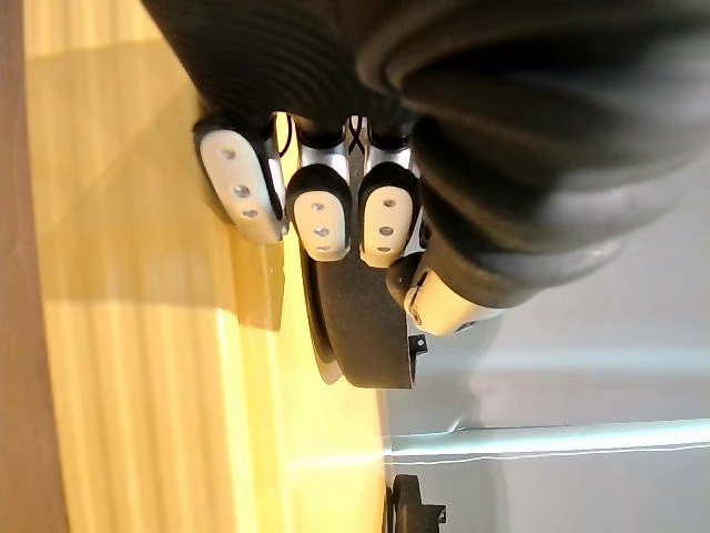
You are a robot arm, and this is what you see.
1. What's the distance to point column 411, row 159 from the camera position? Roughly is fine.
10 centimetres
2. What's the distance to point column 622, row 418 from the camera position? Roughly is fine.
80 centimetres
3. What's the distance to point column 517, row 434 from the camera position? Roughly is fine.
83 centimetres
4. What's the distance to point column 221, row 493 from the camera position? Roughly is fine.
9 centimetres
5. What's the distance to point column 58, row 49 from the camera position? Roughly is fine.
9 centimetres
